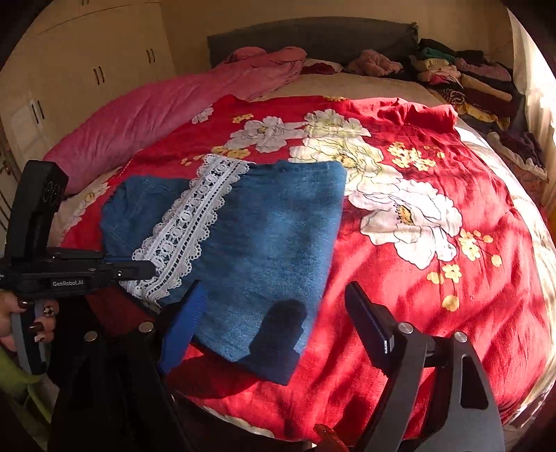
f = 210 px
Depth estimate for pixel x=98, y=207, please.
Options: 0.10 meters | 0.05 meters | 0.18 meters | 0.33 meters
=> 0.33 meters
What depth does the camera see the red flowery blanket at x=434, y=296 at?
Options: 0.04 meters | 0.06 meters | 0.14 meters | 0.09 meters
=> 0.14 meters
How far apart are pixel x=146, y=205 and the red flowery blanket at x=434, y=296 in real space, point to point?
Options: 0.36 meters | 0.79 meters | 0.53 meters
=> 0.36 meters
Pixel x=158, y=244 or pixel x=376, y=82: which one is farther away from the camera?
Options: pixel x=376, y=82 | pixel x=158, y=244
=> pixel x=376, y=82
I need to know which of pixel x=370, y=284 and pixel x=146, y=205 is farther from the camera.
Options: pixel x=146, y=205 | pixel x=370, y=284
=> pixel x=146, y=205
